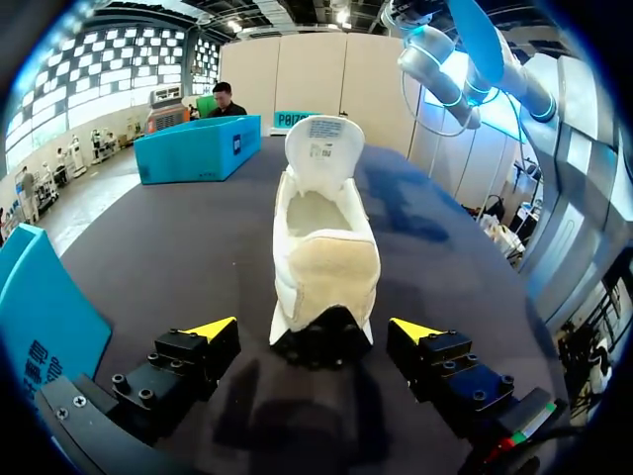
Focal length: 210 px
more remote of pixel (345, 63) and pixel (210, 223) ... pixel (345, 63)
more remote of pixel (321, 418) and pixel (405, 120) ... pixel (405, 120)
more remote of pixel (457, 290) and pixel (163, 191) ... pixel (163, 191)
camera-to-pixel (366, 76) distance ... 62.8 in
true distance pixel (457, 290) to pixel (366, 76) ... 88.6 in
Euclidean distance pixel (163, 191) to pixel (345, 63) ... 86.2 in
